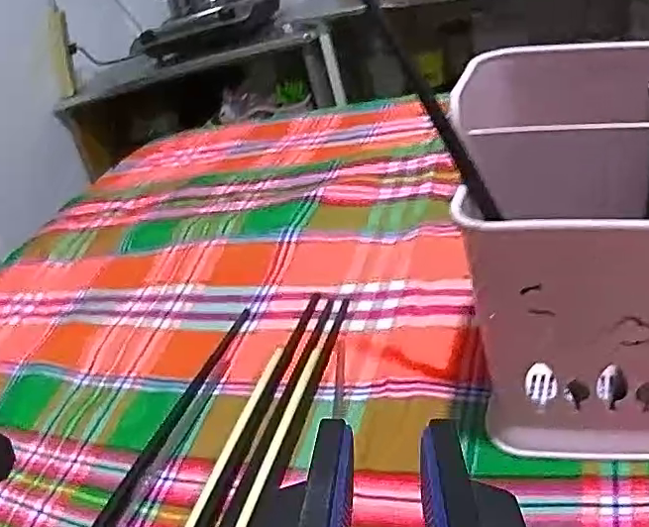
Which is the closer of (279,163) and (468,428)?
(468,428)

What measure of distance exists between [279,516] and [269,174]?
0.470 meters

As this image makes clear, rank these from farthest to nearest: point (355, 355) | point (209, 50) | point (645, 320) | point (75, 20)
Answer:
1. point (75, 20)
2. point (209, 50)
3. point (355, 355)
4. point (645, 320)

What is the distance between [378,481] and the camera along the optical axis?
0.796 ft

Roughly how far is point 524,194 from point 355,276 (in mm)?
171

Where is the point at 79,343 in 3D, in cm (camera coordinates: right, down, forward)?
(-16.7, 5.2, 39.0)

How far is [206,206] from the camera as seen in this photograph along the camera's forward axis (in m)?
0.515

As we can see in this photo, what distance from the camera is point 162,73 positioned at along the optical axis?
1375 mm

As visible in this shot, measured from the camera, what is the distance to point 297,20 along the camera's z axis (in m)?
1.290

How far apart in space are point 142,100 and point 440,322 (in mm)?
1502

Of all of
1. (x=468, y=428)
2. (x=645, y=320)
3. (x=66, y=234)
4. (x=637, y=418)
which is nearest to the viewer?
(x=645, y=320)

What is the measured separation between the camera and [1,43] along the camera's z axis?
4.181 feet

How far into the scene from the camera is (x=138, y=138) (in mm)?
1627

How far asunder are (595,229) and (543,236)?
0.016 metres

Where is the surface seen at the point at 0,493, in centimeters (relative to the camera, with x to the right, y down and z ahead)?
(-18.3, 12.5, 28.9)

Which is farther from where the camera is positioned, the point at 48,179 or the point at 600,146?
the point at 48,179

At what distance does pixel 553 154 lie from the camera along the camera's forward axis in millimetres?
205

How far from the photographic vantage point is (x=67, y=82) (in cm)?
147.1

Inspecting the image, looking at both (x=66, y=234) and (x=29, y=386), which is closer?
(x=29, y=386)

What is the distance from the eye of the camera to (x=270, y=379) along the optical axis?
310 mm

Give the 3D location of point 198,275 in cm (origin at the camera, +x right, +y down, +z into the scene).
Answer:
(-8.8, 0.8, 42.0)

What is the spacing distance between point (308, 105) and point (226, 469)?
122.1 centimetres

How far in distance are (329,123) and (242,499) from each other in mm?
489
